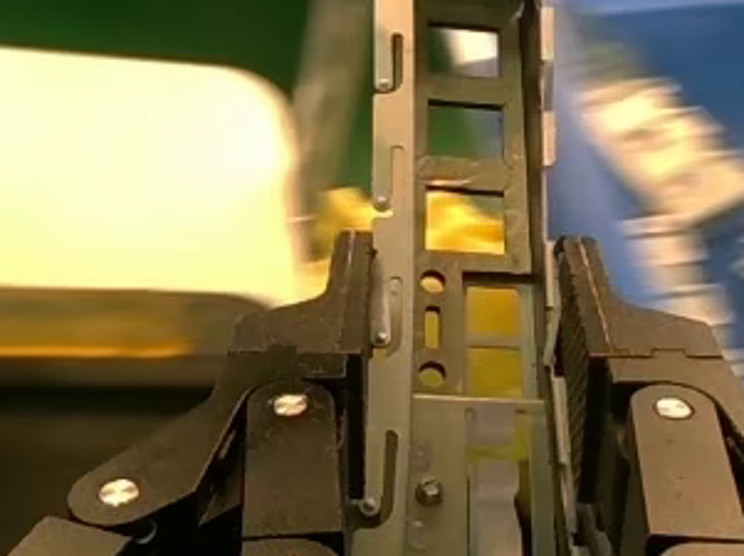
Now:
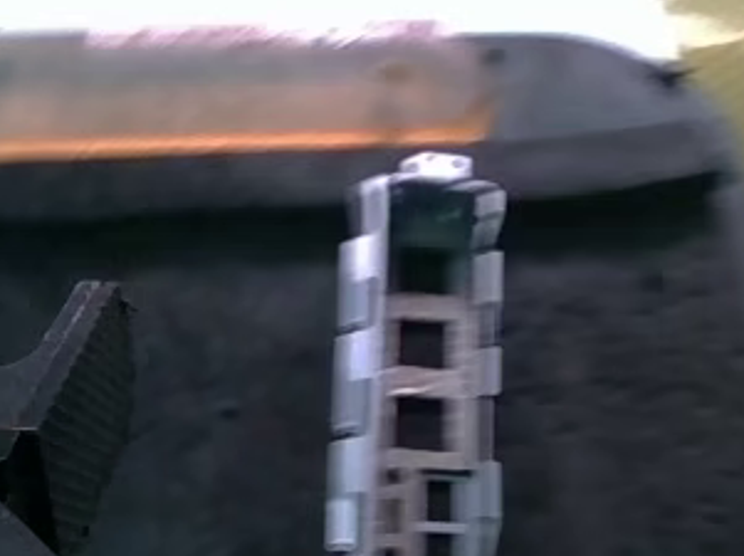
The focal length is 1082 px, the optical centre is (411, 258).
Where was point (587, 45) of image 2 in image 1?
[247, 300]
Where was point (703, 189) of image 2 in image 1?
hidden
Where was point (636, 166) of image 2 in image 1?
hidden
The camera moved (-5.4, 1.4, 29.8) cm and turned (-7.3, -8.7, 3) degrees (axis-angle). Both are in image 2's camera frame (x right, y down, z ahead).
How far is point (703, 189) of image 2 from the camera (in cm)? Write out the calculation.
Same point in image 1: hidden, so can't triangulate
Depth ≈ 29.8 cm
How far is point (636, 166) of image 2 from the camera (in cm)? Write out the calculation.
Same point in image 1: hidden, so can't triangulate
Depth ≈ 29.3 cm
